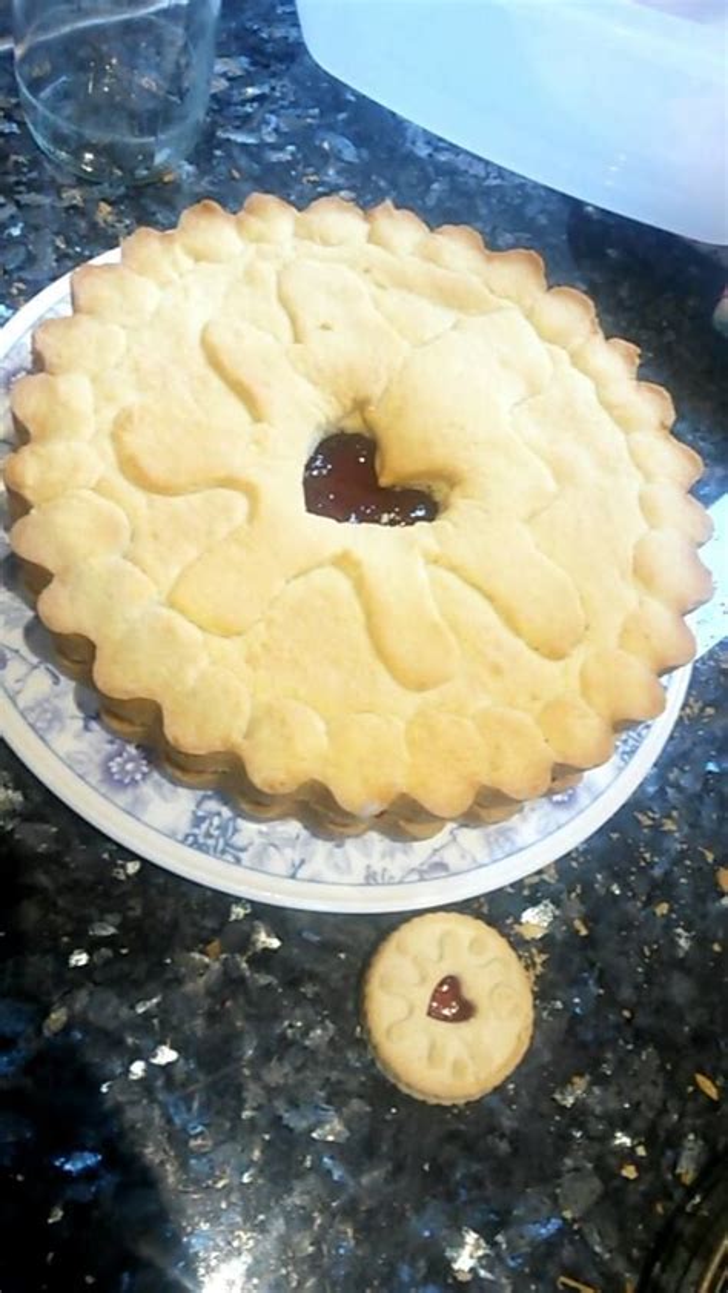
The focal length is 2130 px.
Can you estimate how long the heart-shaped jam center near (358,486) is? 4.4 cm
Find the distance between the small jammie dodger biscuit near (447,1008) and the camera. 63.6 cm
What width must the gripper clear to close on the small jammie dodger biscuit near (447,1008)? 5.7 cm
